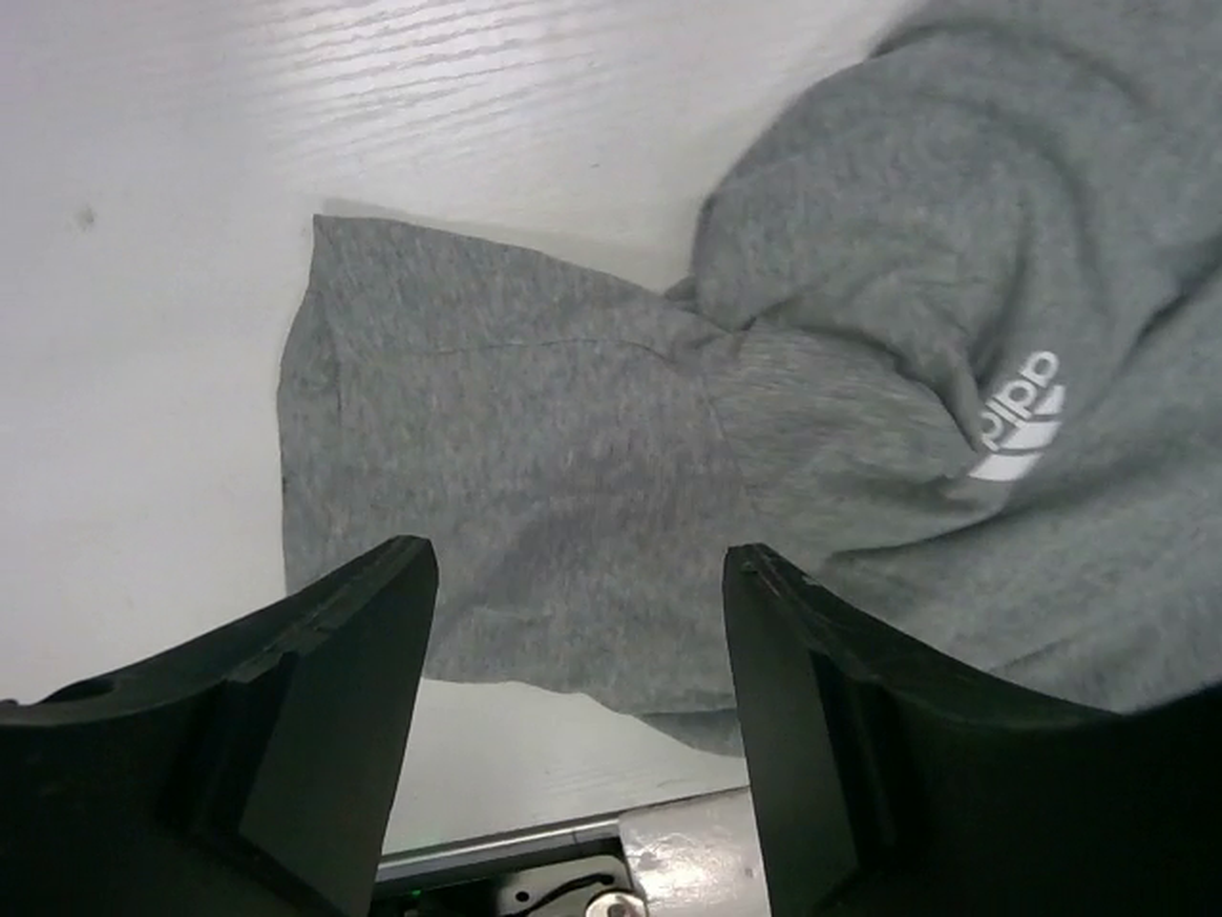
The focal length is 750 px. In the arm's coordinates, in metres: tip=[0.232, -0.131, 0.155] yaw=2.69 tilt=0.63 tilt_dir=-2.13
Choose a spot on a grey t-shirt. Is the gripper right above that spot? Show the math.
Grey t-shirt: pixel (930, 371)
Spot straight below the gripper: (563, 430)
Gap right in the image ≈ 0.116 m
Gap up in the image ≈ 0.025 m
Image right, in the arm's axes = (cos(yaw), sin(yaw)) = (cos(2.69), sin(2.69)) = (-0.900, 0.436)
Image up, in the arm's axes = (-sin(yaw), cos(yaw)) = (-0.436, -0.900)
Move = gap right × image right + gap up × image up = 0.116 × (-0.900, 0.436) + 0.025 × (-0.436, -0.900) = (-0.115, 0.028) m
Goal = tip + move = (0.232, -0.131) + (-0.115, 0.028) = (0.117, -0.103) m
Distance to move = √((-0.115)² + 0.028²) = 0.118 m
Lined up (within 0.02 m)? 0.118 ≥ 0.02, so no
